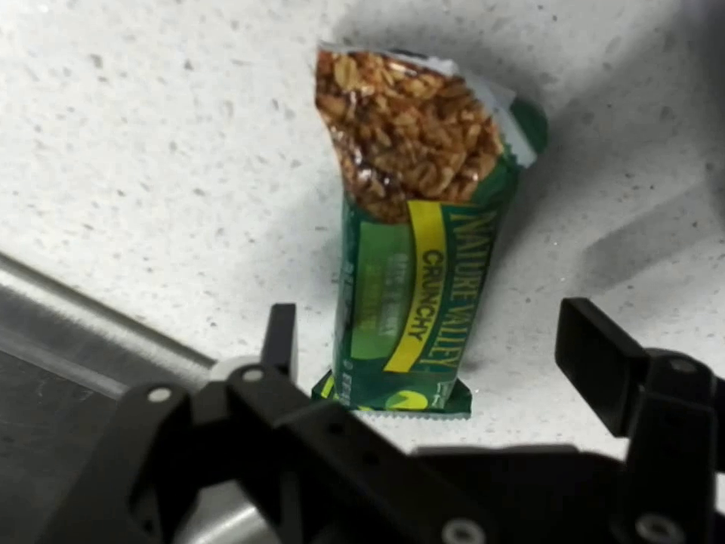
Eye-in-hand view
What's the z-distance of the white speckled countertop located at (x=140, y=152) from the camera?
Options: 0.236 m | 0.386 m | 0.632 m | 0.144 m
0.144 m
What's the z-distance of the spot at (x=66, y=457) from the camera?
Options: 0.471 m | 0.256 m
0.471 m
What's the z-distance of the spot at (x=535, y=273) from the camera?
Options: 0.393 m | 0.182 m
0.182 m
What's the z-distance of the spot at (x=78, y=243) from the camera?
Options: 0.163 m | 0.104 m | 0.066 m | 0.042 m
0.163 m
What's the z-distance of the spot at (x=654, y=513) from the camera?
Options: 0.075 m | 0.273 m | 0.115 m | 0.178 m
0.075 m
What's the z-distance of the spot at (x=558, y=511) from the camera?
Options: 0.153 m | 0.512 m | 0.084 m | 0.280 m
0.084 m
